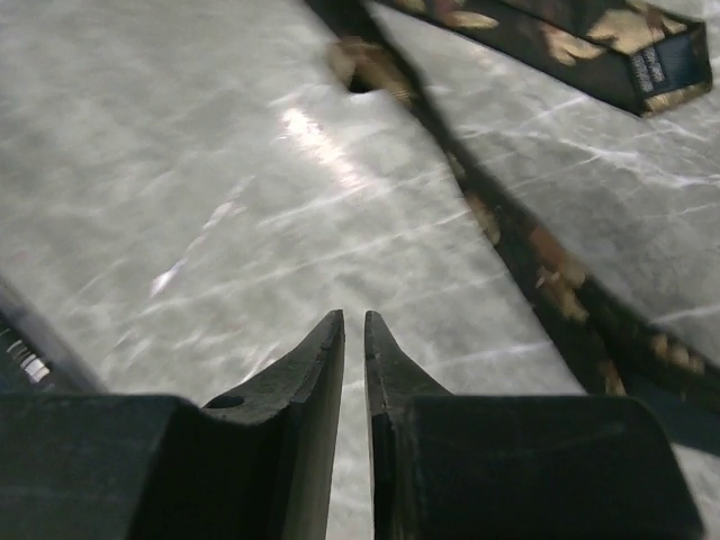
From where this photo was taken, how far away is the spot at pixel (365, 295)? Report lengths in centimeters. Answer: Approximately 23.9cm.
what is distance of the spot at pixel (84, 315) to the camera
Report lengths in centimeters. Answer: Approximately 31.1cm.
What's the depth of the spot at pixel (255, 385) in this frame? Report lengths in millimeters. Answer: Approximately 86mm.
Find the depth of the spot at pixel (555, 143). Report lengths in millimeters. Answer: Approximately 190mm.
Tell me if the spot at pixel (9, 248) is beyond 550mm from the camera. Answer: No.
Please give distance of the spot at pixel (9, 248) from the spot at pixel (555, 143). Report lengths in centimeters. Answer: Approximately 36.1cm.
